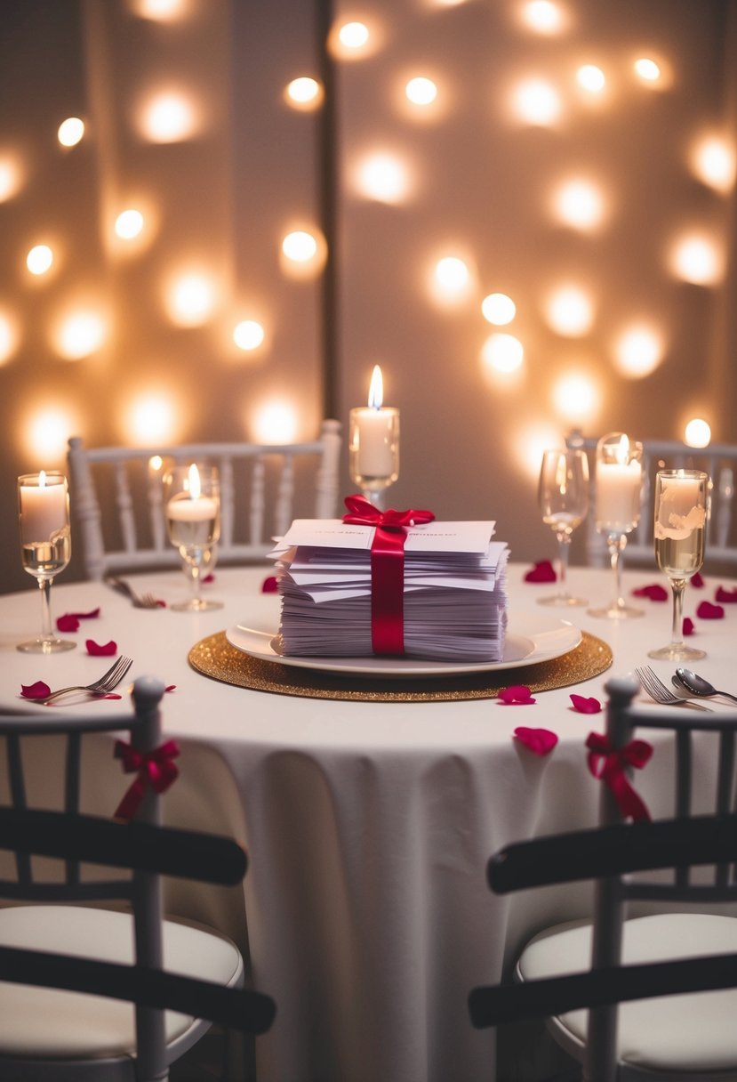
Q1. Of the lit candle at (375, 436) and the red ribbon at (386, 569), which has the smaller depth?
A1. The red ribbon

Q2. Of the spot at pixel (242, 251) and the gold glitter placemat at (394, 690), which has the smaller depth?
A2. The gold glitter placemat at (394, 690)

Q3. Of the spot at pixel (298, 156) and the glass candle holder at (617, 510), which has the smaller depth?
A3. The glass candle holder at (617, 510)

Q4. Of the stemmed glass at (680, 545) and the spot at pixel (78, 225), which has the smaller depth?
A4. The stemmed glass at (680, 545)

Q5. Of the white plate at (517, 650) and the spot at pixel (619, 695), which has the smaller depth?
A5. The spot at pixel (619, 695)

